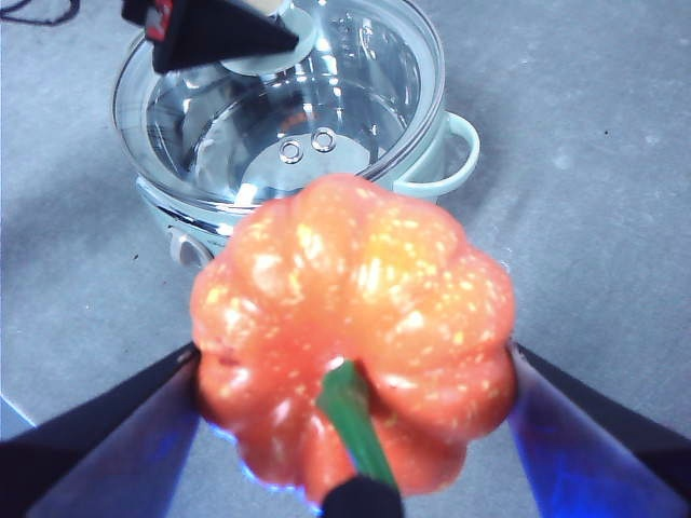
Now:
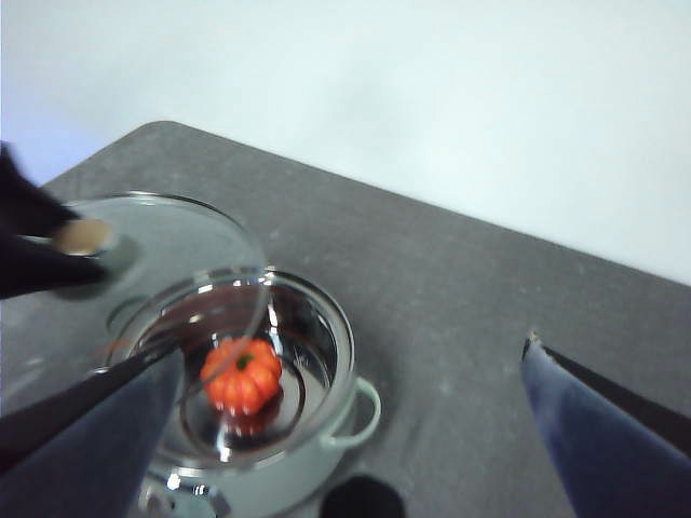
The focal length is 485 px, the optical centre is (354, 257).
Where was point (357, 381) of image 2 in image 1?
[448, 118]
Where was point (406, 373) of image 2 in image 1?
[508, 144]
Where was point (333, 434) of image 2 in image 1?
[410, 179]
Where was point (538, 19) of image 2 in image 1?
out of view
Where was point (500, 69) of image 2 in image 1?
out of view
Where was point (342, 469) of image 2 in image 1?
hidden
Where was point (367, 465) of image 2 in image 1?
hidden
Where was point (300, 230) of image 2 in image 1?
out of view
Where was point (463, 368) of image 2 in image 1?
[588, 138]
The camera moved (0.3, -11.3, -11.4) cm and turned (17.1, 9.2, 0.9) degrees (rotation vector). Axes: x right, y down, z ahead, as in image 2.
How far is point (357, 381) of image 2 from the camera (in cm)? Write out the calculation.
Match in image 1: (448, 118)
Lens distortion: small
With the camera's turn undone = (448, 118) rotated by (-17.1, -9.2, -0.9) degrees = (365, 267)
Disparity in y = 267 − 381 = -114 px
Pixels from centre = 267 − 257 = 10 px
Depth = (focal length × move down − pixels from centre × move ahead) / disparity = (485 × (-11.3) − 10 × (-11.4)) / (-114) = (-5480.5 − (-114)) / (-114) = -5366.5 / (-114) = 47.1 cm
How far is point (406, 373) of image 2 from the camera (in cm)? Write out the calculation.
Match in image 1: (508, 144)
Lens distortion: small
With the camera's turn undone = (508, 144) rotated by (-17.1, -9.2, -0.9) degrees = (422, 291)
Disparity in y = 291 − 373 = -82 px
Pixels from centre = 291 − 257 = 34 px
Depth = (focal length × move down − pixels from centre × move ahead) / disparity = (485 × (-11.3) − 34 × (-11.4)) / (-82) = (-5480.5 − (-387.6)) / (-82) = -5092.9 / (-82) = 62.1 cm
